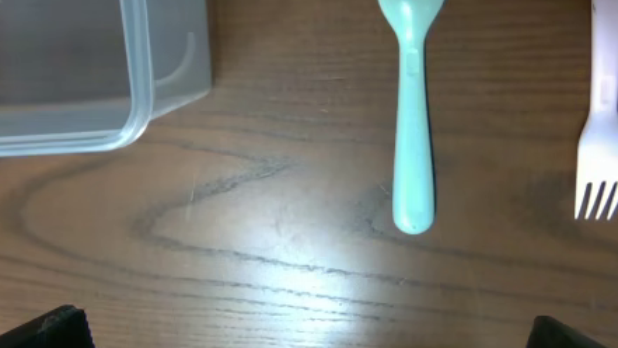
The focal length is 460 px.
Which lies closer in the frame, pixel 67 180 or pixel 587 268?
pixel 587 268

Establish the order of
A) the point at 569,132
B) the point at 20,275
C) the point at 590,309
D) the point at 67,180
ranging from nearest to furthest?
the point at 569,132
the point at 590,309
the point at 67,180
the point at 20,275

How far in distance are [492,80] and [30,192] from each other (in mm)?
290

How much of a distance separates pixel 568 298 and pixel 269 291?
0.17m

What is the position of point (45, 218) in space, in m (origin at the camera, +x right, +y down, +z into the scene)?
(-0.175, 0.029, 0.298)

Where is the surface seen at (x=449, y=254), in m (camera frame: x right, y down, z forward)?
(0.080, 0.046, 0.259)

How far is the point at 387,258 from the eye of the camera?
26.6cm

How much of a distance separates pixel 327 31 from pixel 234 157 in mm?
88

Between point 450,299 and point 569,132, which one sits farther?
point 450,299

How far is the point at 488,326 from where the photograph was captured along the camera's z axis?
26.6cm

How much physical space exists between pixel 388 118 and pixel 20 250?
0.26 metres

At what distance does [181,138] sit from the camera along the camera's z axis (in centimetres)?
26.8

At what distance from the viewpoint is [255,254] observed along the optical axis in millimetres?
279

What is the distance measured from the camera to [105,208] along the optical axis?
0.945ft

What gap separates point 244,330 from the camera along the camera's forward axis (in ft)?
0.96

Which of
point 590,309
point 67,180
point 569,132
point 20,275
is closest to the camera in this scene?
point 569,132

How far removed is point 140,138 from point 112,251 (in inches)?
3.21

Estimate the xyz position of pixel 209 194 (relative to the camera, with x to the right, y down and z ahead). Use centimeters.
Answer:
(-6.0, 1.2, 27.4)

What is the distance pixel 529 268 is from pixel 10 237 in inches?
13.09

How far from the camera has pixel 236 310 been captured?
292 mm

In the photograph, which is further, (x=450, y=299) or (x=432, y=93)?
(x=450, y=299)

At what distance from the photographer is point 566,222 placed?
24.4 cm

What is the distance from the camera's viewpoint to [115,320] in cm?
30.9
